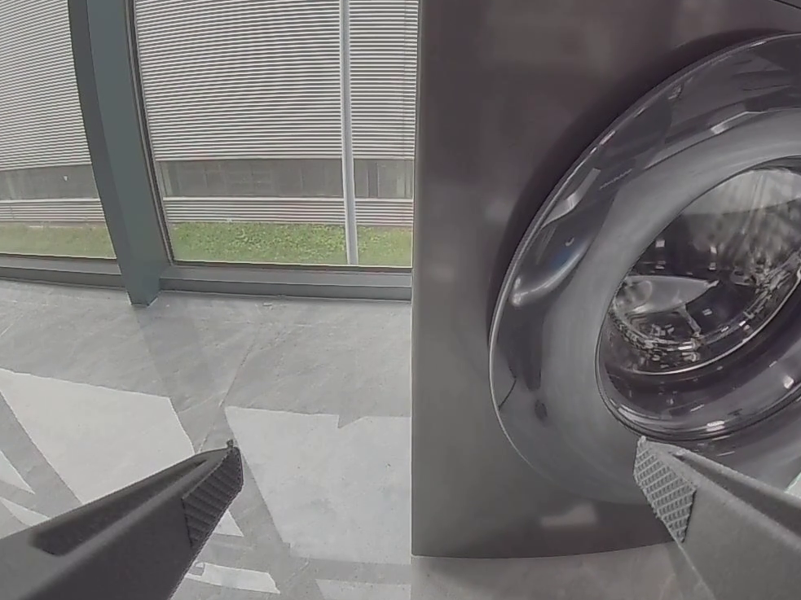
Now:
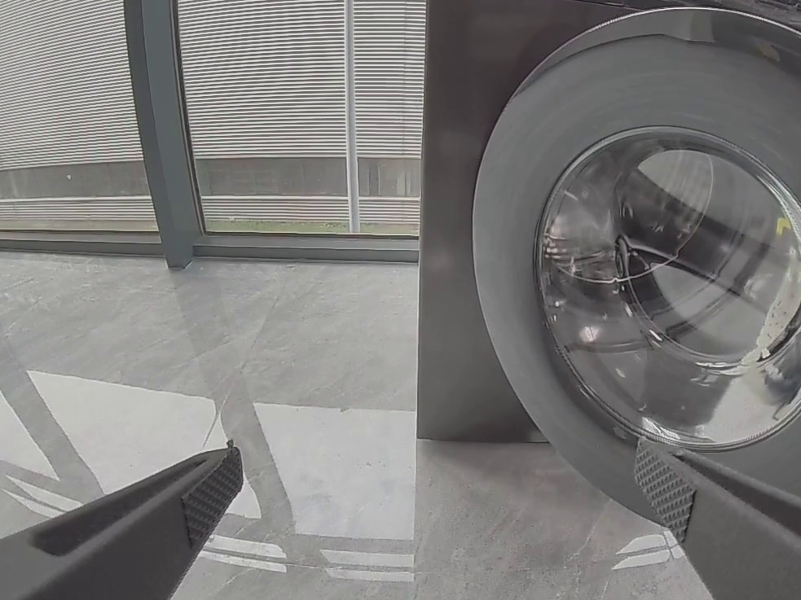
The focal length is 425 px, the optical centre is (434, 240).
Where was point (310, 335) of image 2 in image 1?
[286, 400]
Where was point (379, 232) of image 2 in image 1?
[370, 262]
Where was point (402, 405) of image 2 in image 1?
[395, 502]
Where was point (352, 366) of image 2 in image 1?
[334, 445]
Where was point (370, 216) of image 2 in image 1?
[359, 247]
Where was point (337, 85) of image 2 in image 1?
[318, 94]
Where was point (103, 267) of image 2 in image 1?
[64, 301]
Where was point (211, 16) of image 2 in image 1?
[171, 14]
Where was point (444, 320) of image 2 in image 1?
[447, 446]
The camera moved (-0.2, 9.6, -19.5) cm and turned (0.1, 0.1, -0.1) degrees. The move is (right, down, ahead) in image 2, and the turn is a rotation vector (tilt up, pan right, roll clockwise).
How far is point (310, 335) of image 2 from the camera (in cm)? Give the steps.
Same point in image 1: (286, 400)
Lens distortion: too large to triangulate
Depth by eye ~ 100.3 cm
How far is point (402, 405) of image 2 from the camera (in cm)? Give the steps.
Same point in image 1: (395, 502)
Lens distortion: too large to triangulate
Depth by eye ~ 81.5 cm
